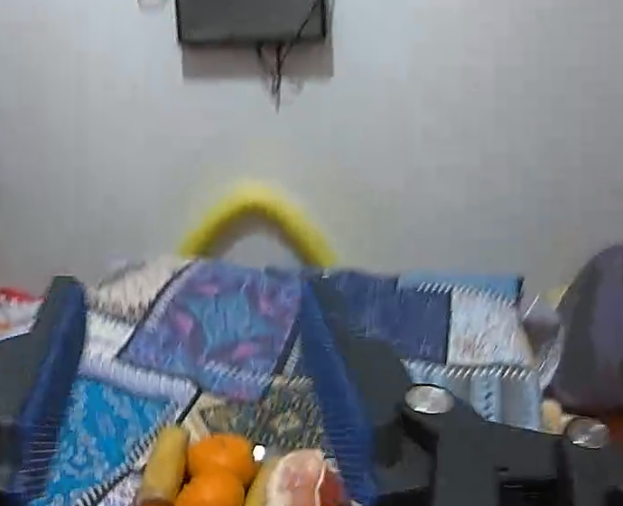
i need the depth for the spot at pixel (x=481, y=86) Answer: 1.39 meters
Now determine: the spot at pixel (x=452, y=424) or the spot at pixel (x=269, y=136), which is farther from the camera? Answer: the spot at pixel (x=269, y=136)
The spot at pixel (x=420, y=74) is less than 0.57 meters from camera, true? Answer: no
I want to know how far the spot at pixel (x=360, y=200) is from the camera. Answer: 1.53 meters
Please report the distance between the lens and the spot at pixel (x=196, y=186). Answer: 1.54 meters
